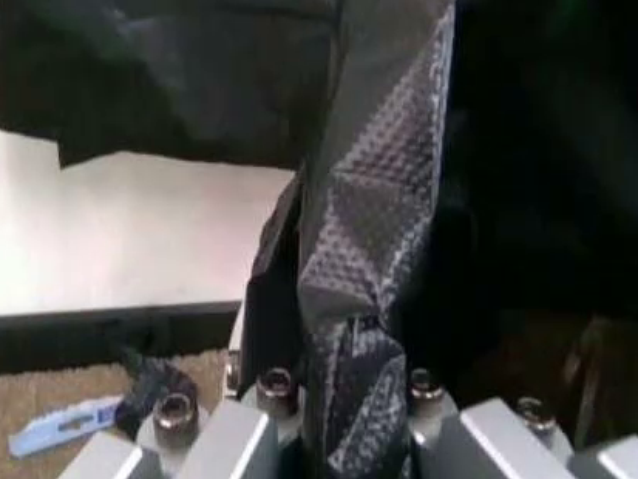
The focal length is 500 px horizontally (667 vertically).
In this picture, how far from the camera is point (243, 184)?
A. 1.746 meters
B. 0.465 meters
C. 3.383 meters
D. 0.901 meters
B
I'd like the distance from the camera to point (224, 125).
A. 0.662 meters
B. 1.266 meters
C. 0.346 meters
C
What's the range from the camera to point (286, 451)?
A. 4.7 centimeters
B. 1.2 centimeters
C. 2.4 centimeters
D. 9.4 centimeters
D
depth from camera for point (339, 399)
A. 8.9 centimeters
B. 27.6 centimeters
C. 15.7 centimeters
A
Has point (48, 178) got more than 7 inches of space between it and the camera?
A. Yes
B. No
A
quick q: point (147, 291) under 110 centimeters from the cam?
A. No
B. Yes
B
